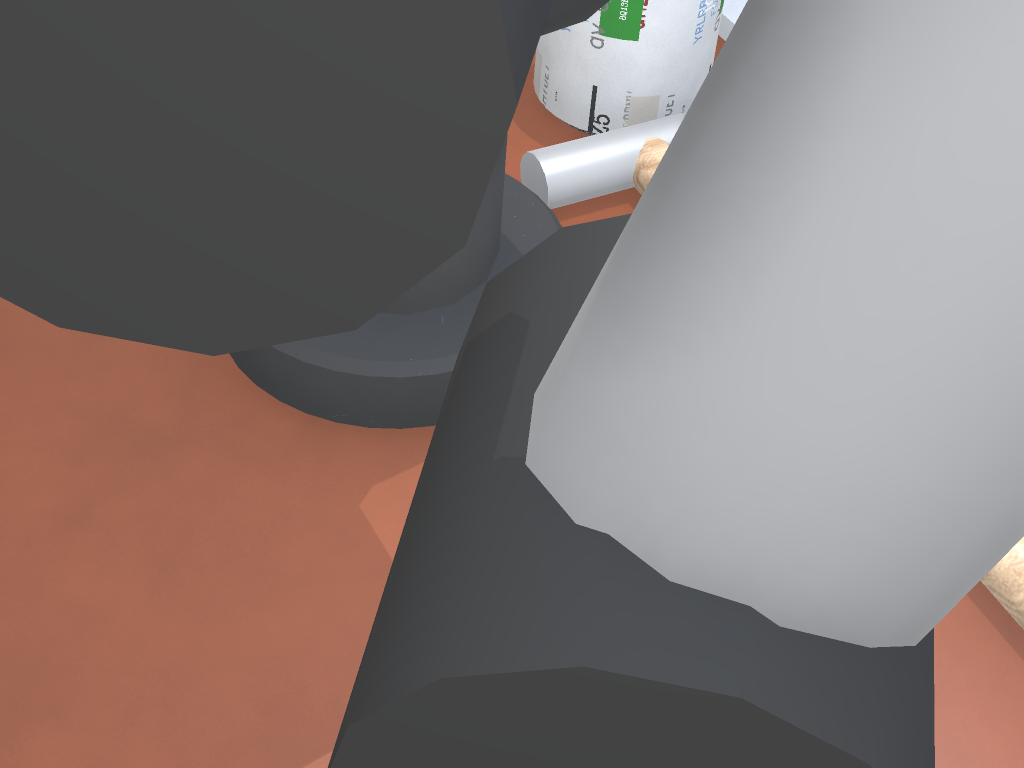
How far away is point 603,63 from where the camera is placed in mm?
696

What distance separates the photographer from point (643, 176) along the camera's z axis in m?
0.681

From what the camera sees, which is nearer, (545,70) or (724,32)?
(545,70)

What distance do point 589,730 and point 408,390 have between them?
0.339 m

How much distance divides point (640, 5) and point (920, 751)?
0.479 m

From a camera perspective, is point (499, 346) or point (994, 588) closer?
point (499, 346)

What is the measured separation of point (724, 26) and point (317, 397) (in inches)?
13.39

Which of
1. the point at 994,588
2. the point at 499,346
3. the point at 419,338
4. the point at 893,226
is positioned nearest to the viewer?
the point at 893,226

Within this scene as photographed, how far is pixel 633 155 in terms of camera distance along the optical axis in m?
0.685

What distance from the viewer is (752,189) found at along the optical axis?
0.204 meters

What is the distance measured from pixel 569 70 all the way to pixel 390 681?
0.501 metres

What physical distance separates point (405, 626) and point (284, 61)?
0.106m

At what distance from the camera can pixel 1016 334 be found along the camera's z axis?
0.191 m

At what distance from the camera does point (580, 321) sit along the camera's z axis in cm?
25.9

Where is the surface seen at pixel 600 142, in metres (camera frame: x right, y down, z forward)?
(0.039, -0.106, 0.683)

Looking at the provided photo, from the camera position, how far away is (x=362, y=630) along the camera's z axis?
1.707ft

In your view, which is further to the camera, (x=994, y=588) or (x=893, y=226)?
(x=994, y=588)

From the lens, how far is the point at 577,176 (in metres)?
0.675

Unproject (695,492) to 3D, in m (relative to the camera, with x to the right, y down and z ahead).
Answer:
(0.027, 0.016, 0.228)

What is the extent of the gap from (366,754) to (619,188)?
18.37 inches

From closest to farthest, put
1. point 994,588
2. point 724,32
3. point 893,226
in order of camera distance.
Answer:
1. point 893,226
2. point 994,588
3. point 724,32

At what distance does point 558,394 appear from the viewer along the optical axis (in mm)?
257

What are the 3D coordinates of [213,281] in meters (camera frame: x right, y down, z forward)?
(-0.041, -0.014, 0.212)
